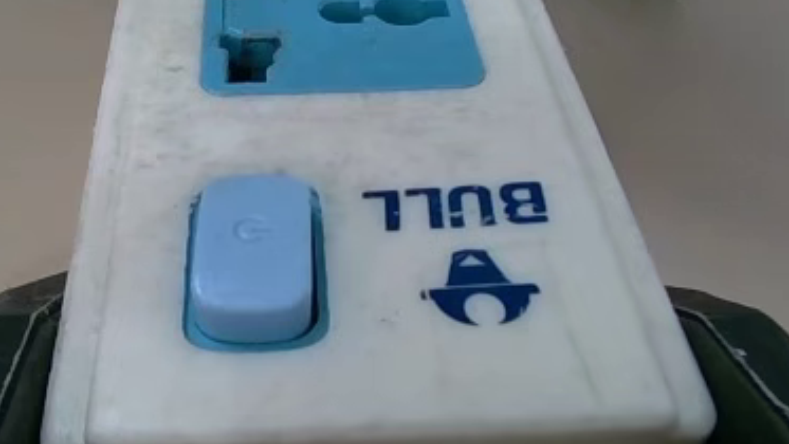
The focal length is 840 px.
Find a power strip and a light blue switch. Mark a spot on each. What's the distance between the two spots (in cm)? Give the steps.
Power strip: at (373, 341), depth ~ 6.8 cm
Light blue switch: at (252, 256), depth ~ 6.9 cm
Gap in the image plane ~ 1.2 cm
Depth gap = 6.9 - 6.8 = 0.1 cm
Straight-line distance = sqrt(gap in the image plane**2 + depth gap**2) = sqrt(1.2**2 + 0.1**2) = 1.2 cm
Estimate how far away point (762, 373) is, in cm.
6.5
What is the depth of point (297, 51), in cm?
9.2
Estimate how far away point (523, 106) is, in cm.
8.6
